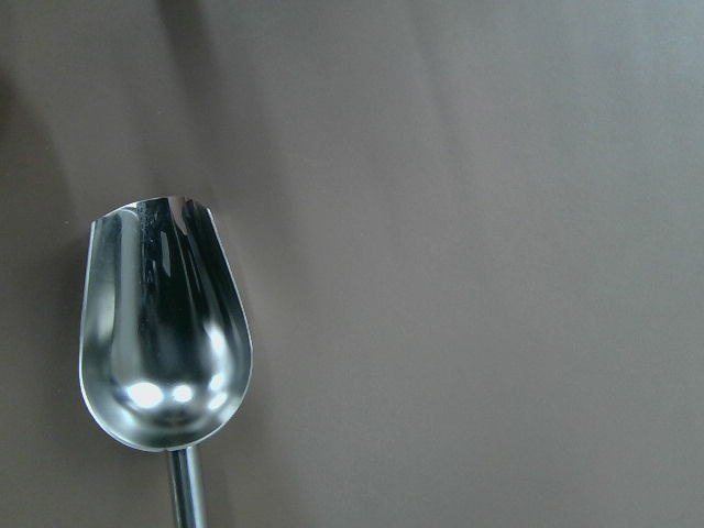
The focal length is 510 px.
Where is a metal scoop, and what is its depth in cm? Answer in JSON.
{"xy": [166, 331], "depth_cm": 30.9}
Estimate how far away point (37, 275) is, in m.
0.32
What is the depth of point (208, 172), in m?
0.33
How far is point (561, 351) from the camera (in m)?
0.35
